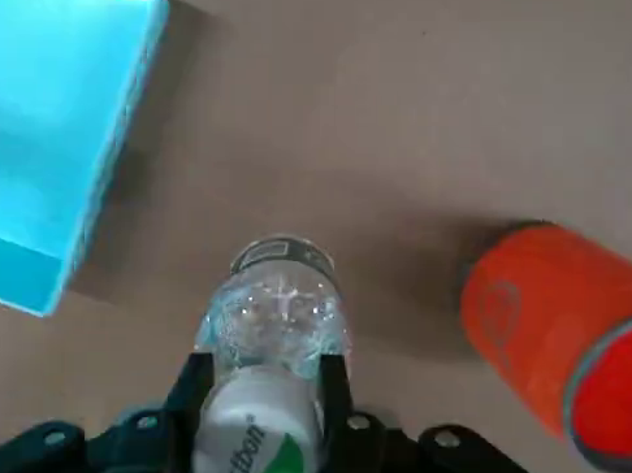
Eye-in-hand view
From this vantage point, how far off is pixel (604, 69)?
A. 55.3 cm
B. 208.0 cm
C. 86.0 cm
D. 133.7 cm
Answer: A
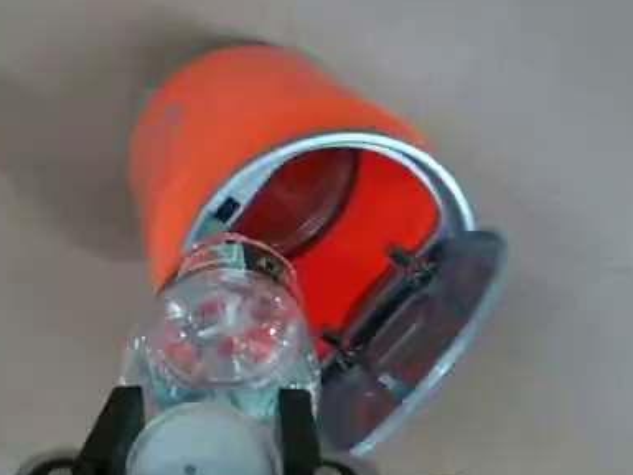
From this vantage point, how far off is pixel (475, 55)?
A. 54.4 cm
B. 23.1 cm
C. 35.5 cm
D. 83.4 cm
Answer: A
